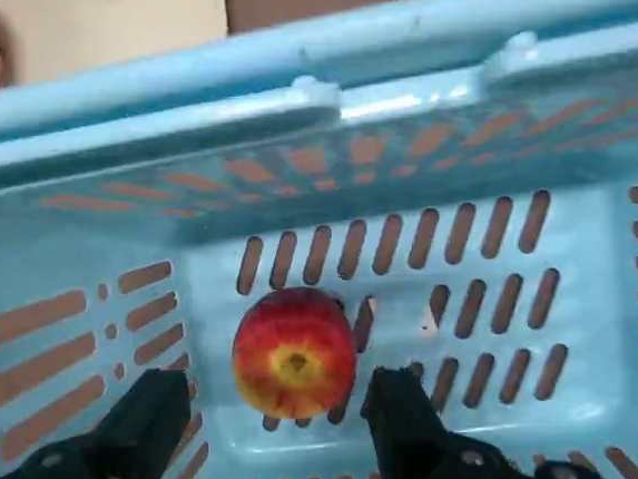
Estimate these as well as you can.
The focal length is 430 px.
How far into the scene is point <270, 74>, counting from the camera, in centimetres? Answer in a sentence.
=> Point <270, 74> is at a depth of 8.8 cm.
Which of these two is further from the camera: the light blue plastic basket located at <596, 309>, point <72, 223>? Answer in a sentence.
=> Between point <72, 223> and the light blue plastic basket located at <596, 309>, the one that lies farther from the camera is the light blue plastic basket located at <596, 309>.
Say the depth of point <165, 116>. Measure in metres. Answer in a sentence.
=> Point <165, 116> has a depth from the camera of 0.091 m.
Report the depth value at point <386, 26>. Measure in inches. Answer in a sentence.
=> In this image, the depth of point <386, 26> is roughly 3.3 in.
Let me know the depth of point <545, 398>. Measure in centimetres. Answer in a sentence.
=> The range from the camera to point <545, 398> is 26.6 cm.
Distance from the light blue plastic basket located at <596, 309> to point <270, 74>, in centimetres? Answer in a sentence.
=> The light blue plastic basket located at <596, 309> lies at a distance from point <270, 74> of about 25.5 cm.
